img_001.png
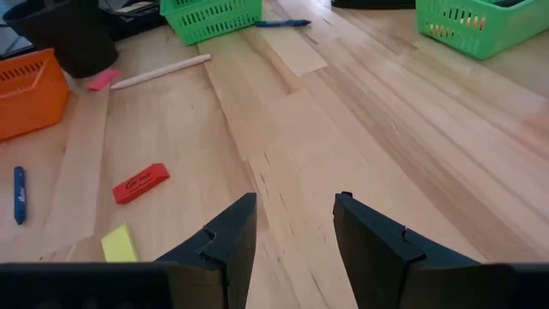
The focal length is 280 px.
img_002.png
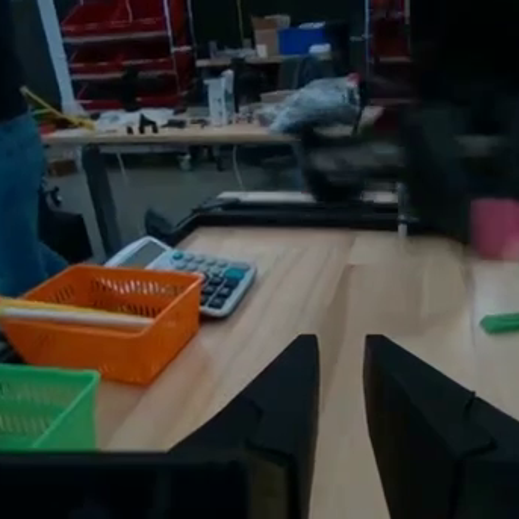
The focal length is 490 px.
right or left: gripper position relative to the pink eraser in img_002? left
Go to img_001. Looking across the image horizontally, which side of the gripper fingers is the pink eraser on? left
